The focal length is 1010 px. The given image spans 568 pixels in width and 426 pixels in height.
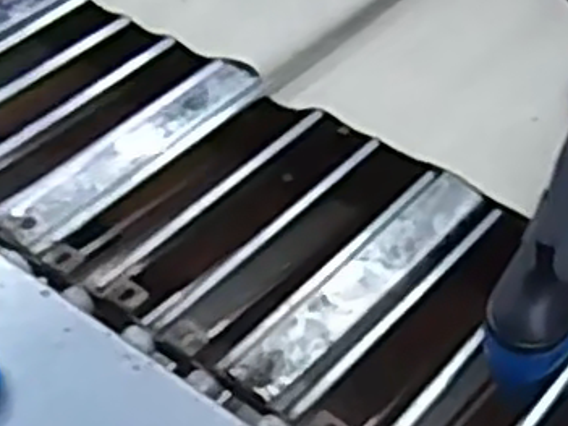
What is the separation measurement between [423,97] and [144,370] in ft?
1.271

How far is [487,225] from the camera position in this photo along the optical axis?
81.2cm

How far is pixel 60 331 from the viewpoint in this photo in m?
0.732

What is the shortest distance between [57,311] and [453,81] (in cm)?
42.1

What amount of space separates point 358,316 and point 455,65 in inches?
12.61

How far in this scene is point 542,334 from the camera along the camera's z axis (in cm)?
68.2

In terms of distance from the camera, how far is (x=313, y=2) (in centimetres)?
106.2

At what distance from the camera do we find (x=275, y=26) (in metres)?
1.035

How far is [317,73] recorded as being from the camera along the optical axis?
3.208 ft

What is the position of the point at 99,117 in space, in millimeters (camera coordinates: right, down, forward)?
(-168, -89, 957)

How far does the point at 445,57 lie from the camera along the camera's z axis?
0.969m

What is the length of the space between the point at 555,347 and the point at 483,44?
1.260 feet

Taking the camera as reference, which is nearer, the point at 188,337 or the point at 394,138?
the point at 188,337

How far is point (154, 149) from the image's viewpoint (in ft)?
3.033

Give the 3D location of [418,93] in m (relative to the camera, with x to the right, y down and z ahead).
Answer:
(0.126, -0.113, 0.941)

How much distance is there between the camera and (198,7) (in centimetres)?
107.2

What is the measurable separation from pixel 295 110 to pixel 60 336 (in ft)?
1.062

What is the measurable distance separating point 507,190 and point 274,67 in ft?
0.923

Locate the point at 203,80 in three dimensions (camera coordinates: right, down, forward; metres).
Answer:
(-0.075, -0.125, 0.965)
